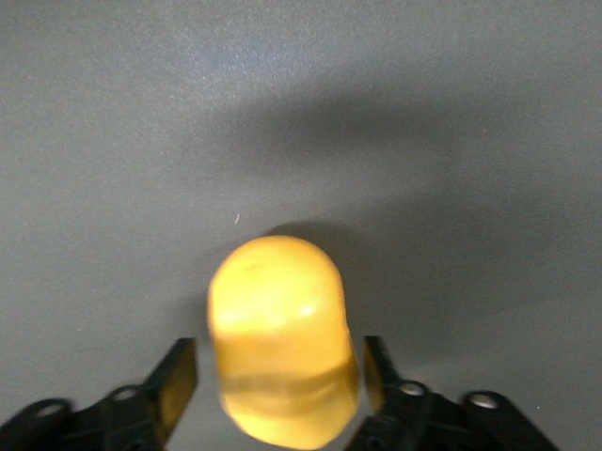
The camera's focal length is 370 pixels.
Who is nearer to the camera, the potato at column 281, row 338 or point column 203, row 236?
the potato at column 281, row 338

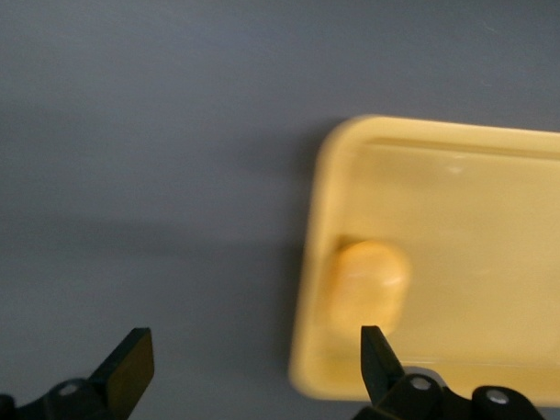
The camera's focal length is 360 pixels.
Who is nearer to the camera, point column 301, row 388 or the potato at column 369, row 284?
the potato at column 369, row 284

